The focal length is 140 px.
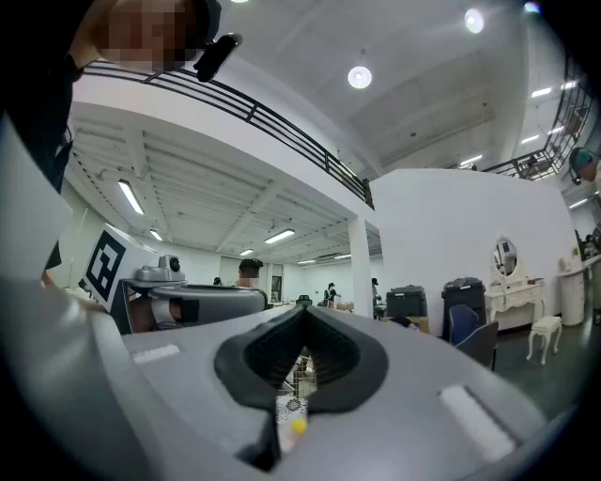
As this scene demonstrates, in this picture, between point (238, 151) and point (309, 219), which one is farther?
point (309, 219)

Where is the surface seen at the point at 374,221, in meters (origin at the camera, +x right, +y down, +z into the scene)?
(1.580, -0.321, 3.015)

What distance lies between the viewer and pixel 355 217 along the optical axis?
100.80 inches

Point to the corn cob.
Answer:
(299, 426)

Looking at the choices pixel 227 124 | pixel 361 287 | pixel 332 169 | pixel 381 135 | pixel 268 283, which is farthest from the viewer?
pixel 268 283

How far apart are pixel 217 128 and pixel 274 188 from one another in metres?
1.038

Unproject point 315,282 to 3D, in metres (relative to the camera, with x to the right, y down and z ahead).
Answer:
(0.541, 2.279, 6.617)

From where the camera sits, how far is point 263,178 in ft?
6.452

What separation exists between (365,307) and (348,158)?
5771mm

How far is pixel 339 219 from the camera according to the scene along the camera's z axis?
3.263m

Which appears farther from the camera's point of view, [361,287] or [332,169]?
[332,169]

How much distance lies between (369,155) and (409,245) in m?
4.088

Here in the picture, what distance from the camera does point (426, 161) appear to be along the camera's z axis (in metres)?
4.755

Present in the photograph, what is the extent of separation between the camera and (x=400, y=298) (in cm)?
175.7

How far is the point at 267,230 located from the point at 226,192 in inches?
71.15

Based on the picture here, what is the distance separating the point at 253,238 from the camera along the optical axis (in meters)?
4.448

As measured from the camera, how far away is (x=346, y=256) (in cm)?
571.7

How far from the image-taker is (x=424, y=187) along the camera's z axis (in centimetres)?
242.8
